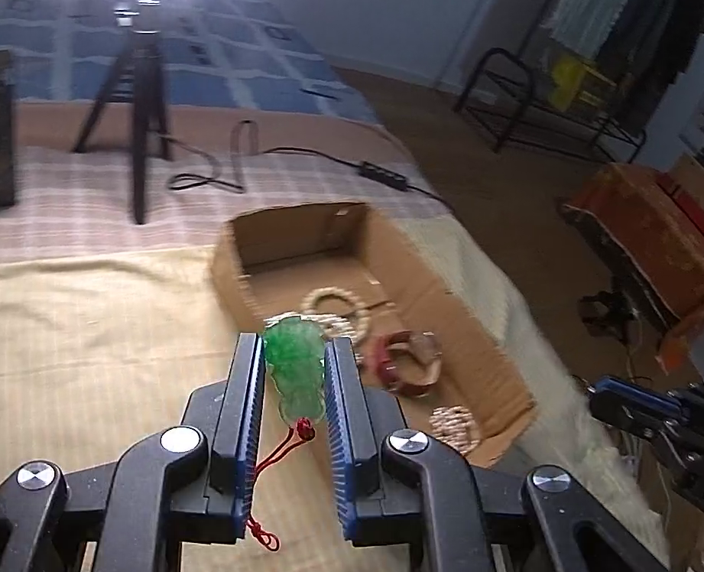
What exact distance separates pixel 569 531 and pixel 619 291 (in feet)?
4.63

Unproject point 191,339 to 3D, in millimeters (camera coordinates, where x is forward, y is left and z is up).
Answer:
(346, 122, -43)

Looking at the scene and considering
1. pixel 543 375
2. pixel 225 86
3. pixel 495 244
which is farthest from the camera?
pixel 495 244

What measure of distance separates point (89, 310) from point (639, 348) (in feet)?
4.94

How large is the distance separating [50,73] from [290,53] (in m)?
0.53

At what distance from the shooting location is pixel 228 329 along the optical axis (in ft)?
1.20

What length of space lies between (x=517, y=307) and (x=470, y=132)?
157.4 centimetres

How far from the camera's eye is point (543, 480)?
0.07 metres

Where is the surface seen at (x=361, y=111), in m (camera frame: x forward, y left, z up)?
(0.808, -0.021, 0.312)

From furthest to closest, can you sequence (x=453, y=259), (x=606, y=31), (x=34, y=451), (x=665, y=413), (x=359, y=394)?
(x=606, y=31) → (x=453, y=259) → (x=34, y=451) → (x=665, y=413) → (x=359, y=394)

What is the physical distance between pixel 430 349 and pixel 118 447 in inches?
10.36

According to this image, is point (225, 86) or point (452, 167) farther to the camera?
point (452, 167)

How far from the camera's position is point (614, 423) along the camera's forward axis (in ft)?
0.70

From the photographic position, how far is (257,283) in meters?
0.41

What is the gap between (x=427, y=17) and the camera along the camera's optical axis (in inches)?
73.20

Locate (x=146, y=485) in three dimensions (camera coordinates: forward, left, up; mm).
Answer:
(67, 32, -34)

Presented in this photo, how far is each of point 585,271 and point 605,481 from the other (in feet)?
4.02

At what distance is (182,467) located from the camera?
0.244 feet

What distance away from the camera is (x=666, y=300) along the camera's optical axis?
4.642ft

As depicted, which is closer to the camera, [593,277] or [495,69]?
[593,277]

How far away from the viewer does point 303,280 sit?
0.43m

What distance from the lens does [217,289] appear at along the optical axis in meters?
0.38

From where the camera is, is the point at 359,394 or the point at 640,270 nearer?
the point at 359,394
